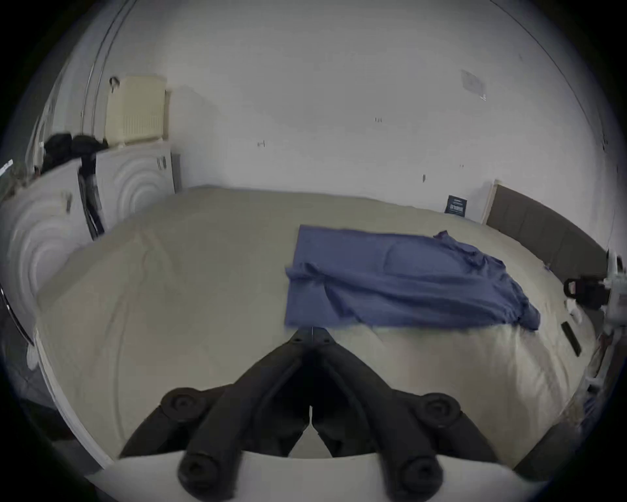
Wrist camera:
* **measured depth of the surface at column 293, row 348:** 87 millimetres.
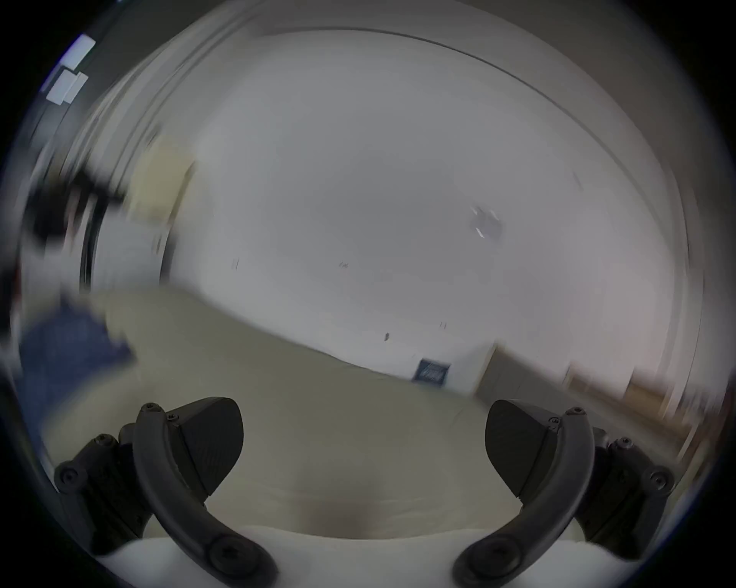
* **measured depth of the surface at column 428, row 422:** 659 millimetres.
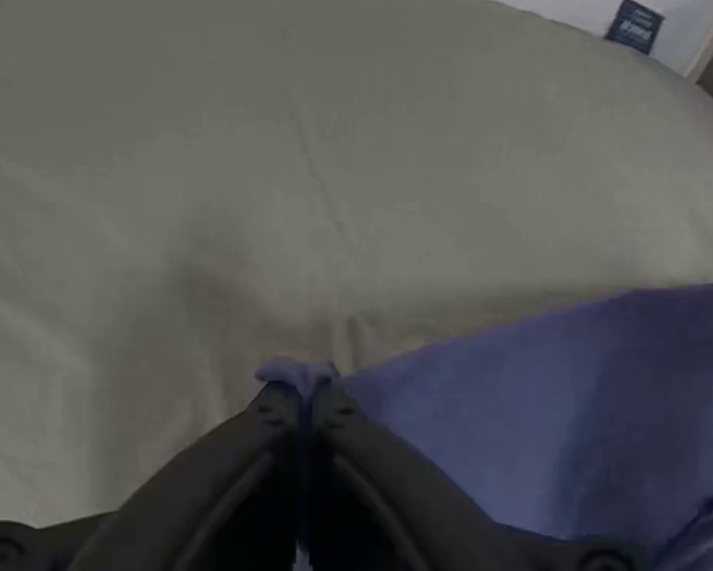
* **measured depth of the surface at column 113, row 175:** 295 millimetres.
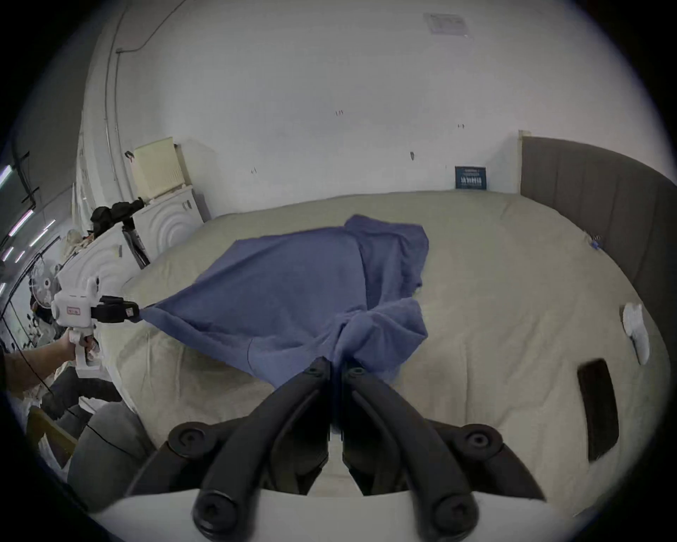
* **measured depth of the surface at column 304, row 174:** 1097 millimetres.
